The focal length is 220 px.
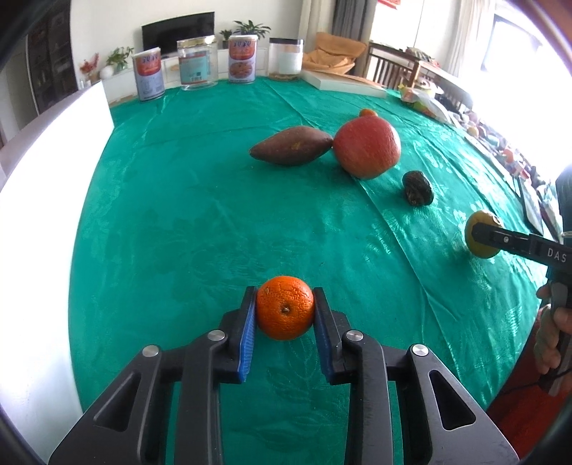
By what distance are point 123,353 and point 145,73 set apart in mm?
492

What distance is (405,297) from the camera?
0.140 meters

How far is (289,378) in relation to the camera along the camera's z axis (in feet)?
0.346

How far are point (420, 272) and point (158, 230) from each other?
8.39 inches

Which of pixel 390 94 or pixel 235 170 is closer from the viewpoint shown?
pixel 235 170

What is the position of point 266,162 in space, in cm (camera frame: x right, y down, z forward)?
(-1.7, -7.7, 21.7)

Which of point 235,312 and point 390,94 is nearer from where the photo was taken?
point 235,312

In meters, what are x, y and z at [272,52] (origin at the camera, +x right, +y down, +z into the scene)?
(-0.025, -0.443, 0.392)

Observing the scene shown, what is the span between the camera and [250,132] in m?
0.256

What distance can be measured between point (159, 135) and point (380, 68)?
7.919ft

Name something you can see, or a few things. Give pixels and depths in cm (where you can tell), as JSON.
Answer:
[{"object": "green tablecloth", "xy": [178, 214], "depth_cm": 16.7}, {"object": "white board", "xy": [47, 171]}, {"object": "brown sweet potato", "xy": [291, 146], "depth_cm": 19.4}, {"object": "white-filled jar", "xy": [286, 59], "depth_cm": 39.9}, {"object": "glass jar", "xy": [197, 64]}]

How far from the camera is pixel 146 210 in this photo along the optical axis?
16.6cm

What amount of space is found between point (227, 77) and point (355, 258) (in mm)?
515

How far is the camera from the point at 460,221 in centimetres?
19.8

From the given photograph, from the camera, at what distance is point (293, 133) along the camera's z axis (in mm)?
196

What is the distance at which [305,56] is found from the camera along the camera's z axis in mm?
1633

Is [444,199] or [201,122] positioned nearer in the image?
[444,199]

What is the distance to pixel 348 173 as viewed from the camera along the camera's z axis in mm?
219
